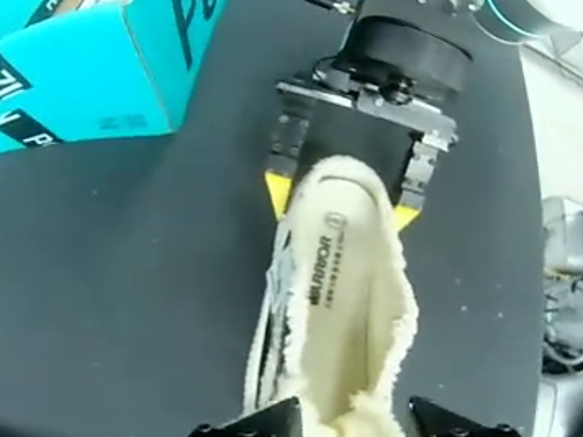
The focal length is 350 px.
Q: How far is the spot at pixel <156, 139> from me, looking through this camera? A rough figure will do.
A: The camera is 29 cm from the spot at pixel <156, 139>.
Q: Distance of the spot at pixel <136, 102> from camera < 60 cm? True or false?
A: true
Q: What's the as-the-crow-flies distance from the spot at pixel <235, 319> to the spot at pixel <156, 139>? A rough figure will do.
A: It comes to 17 cm.
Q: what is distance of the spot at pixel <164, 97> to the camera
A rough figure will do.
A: Roughly 25 cm.
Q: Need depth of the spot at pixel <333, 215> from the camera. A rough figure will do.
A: Looks like 26 cm.
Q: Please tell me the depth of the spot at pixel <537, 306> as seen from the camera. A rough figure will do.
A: About 29 cm from the camera.
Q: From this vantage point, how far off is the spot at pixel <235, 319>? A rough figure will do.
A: About 26 cm from the camera.
